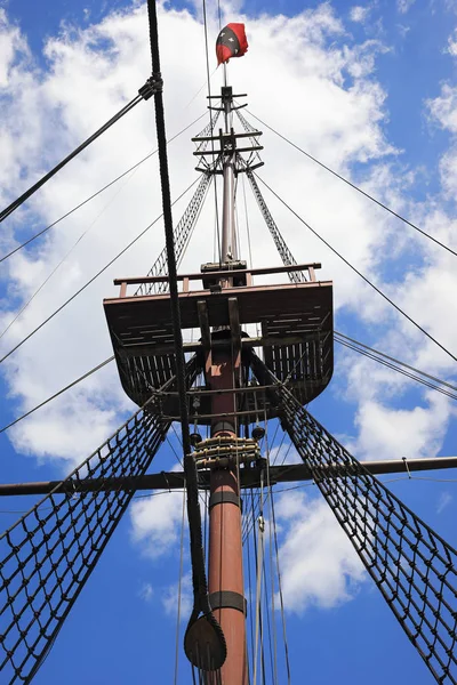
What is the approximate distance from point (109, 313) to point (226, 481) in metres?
2.93

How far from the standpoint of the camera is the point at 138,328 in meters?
9.05

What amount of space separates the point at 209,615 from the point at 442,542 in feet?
8.80

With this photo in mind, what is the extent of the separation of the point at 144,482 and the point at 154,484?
0.48 ft

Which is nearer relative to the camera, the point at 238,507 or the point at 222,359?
the point at 238,507

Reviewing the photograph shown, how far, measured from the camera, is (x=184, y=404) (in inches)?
151

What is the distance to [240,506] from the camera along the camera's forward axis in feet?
23.4

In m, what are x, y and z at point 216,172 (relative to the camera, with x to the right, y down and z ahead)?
(-0.32, -4.47, 17.78)

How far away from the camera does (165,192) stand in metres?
3.53

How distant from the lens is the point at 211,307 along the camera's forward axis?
895 cm

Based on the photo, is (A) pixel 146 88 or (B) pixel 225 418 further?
(B) pixel 225 418

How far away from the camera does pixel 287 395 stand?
8.55m

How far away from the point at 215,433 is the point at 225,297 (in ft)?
6.09

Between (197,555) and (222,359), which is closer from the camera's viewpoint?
(197,555)

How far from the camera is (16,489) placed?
8984mm

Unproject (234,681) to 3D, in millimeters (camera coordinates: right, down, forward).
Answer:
(48, 2605, 5188)

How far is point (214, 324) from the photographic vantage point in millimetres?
9125

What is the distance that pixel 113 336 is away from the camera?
29.8 ft

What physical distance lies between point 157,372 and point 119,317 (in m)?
1.38

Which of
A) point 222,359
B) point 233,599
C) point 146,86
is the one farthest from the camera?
point 222,359

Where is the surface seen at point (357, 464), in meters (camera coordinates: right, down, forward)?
(1.36, 1.29, 7.16)

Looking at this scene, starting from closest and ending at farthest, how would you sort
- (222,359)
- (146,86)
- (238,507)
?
(146,86) < (238,507) < (222,359)

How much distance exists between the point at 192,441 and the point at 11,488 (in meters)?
2.75
